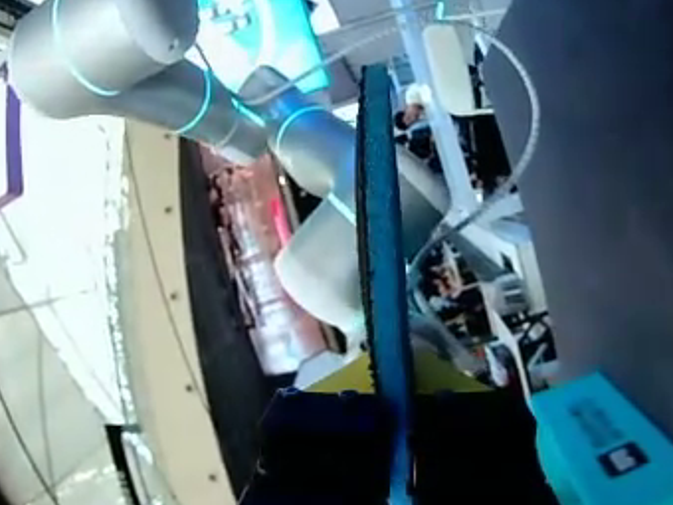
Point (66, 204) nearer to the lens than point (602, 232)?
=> no
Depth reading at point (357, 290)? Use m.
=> 0.38m
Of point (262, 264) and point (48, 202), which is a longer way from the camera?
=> point (262, 264)
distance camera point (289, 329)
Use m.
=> 6.91m
